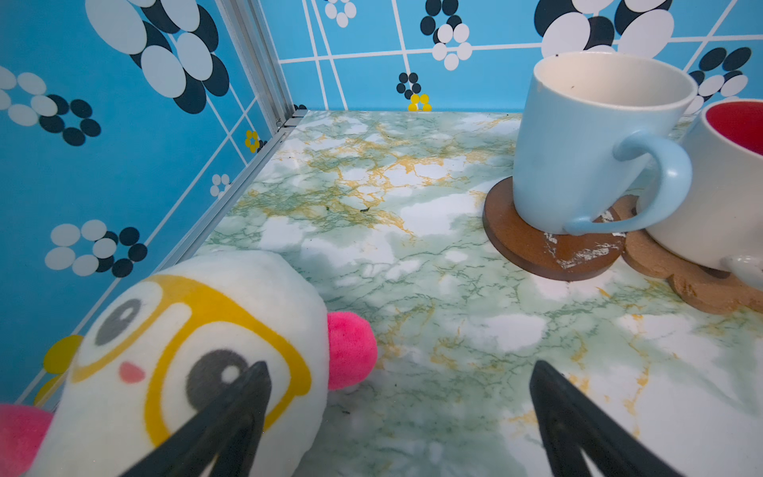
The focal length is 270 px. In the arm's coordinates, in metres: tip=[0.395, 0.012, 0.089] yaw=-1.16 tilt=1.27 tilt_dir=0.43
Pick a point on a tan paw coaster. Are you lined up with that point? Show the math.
Tan paw coaster: pixel (702, 289)
Spot straight below the gripper: (403, 430)
Offset right in the picture ≈ 0.215 m
Offset up in the picture ≈ 0.072 m
Picture right, in the arm's axes = (cos(yaw), sin(yaw)) = (cos(-1.16), sin(-1.16)) = (0.399, -0.917)
Picture up, in the arm's axes = (-sin(yaw), cos(yaw)) = (0.917, 0.399)
Move = offset right * picture right + offset up * picture up = 0.215 * (0.399, -0.917) + 0.072 * (0.917, 0.399) = (0.152, -0.168) m
New position = tip + move = (0.395, 0.012) + (0.152, -0.168) = (0.547, -0.156) m
Length of the move = sqrt(0.152^2 + (-0.168)^2) = 0.227 m
Lined up (within 0.02 m)? 0.227 >= 0.02, so no
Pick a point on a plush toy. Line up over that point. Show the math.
Plush toy: pixel (186, 351)
Spot straight below the gripper: (403, 430)
Offset right in the picture ≈ -0.082 m
Offset up in the picture ≈ 0.010 m
Picture right, in the arm's axes = (cos(yaw), sin(yaw)) = (cos(-1.16), sin(-1.16)) = (0.399, -0.917)
Picture up, in the arm's axes = (-sin(yaw), cos(yaw)) = (0.917, 0.399)
Move = offset right * picture right + offset up * picture up = -0.082 * (0.399, -0.917) + 0.010 * (0.917, 0.399) = (-0.024, 0.079) m
New position = tip + move = (0.395, 0.012) + (-0.024, 0.079) = (0.371, 0.091) m
Length of the move = sqrt((-0.024)^2 + 0.079^2) = 0.083 m
Already lined up (within 0.02 m)? 0.083 >= 0.02, so no
